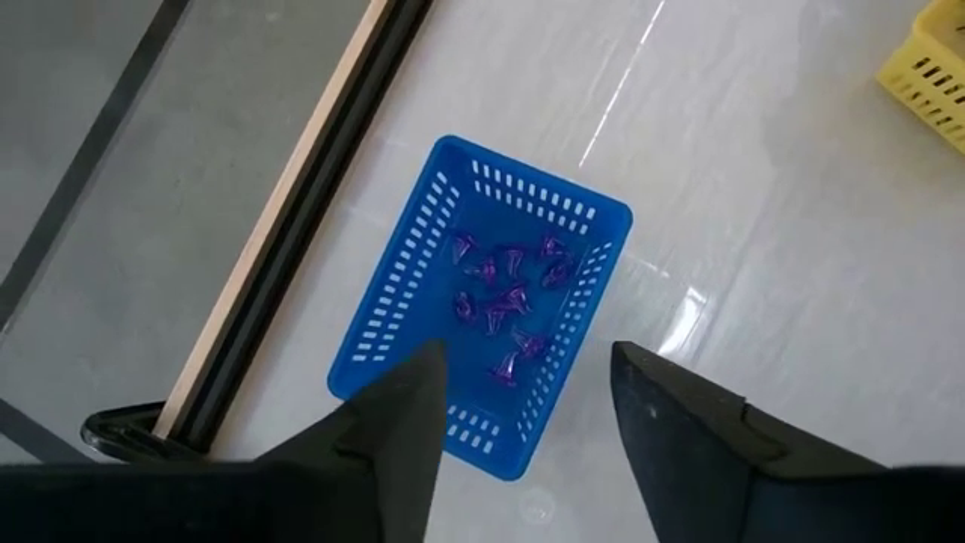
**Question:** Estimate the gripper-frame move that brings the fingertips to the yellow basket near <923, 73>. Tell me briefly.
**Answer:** Go 22.5 cm right, 6.9 cm up and 18.8 cm forward.

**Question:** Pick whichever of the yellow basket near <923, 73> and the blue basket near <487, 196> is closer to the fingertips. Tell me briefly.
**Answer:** The answer is the blue basket.

